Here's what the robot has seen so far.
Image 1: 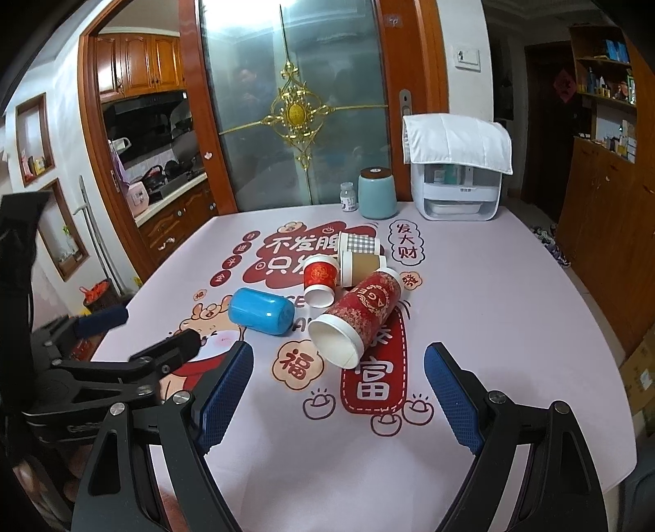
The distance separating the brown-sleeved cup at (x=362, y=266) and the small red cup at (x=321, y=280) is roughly 8 centimeters.
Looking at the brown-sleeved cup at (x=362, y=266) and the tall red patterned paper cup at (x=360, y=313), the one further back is the brown-sleeved cup.
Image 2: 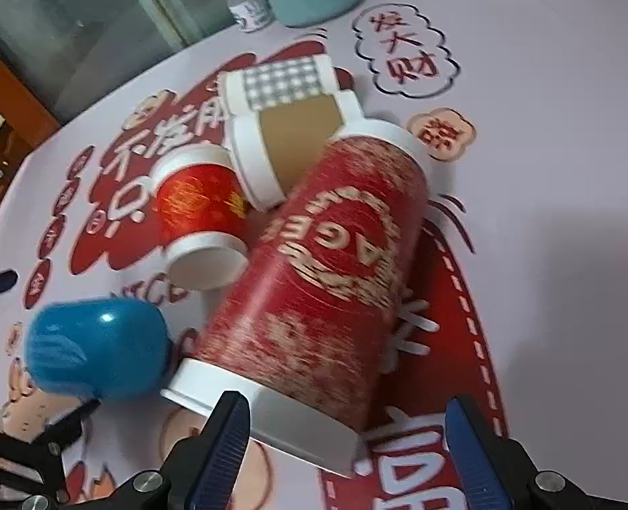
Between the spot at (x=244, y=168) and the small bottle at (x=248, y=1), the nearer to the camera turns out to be the spot at (x=244, y=168).
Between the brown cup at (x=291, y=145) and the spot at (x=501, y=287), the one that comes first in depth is the spot at (x=501, y=287).
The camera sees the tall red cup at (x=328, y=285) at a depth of 16 centimeters.
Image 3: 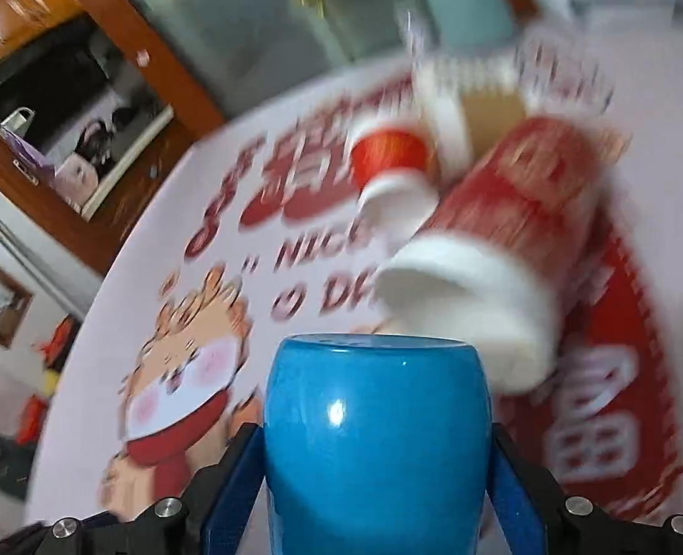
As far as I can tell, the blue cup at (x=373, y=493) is 8 centimeters from the camera.
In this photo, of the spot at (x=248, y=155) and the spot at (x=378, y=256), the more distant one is the spot at (x=248, y=155).
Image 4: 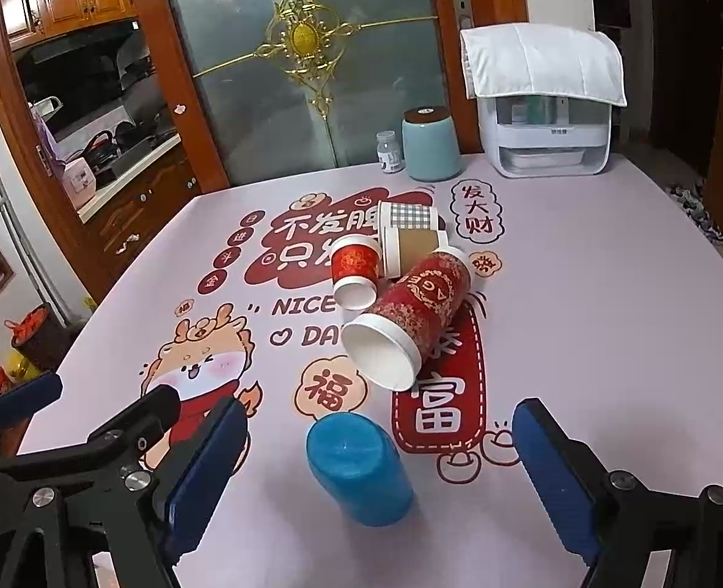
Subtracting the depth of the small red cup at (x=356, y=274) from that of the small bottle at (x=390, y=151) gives 31 centimeters.
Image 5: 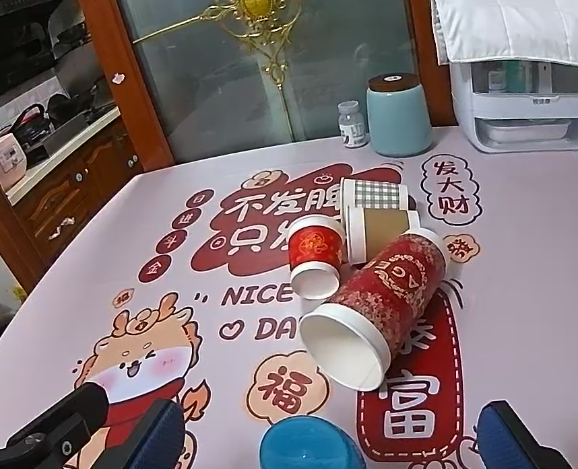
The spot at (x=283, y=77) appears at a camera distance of 88 centimeters.
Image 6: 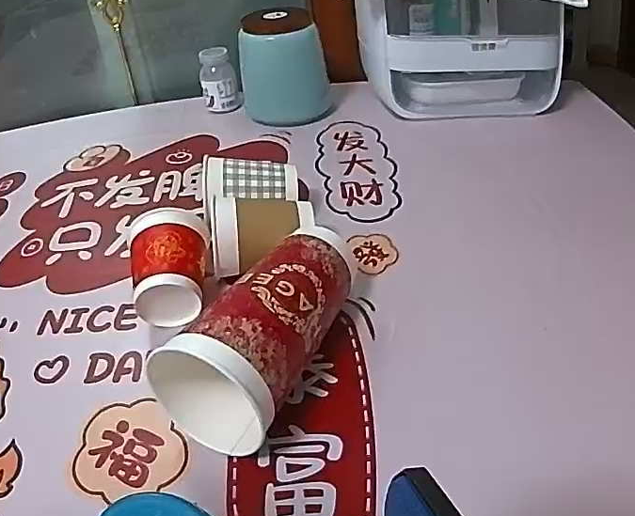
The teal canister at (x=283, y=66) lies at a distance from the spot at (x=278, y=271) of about 39 centimeters.
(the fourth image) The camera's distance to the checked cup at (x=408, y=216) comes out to 53 centimeters.
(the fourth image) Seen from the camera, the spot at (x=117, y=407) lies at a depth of 44 centimeters.
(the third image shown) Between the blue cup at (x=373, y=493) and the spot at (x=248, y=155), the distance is 56 centimeters.
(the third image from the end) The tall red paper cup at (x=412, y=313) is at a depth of 36 centimeters.
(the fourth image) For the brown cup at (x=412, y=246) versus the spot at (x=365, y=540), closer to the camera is the spot at (x=365, y=540).
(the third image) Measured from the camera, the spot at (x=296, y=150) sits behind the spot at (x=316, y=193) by 10 centimeters.
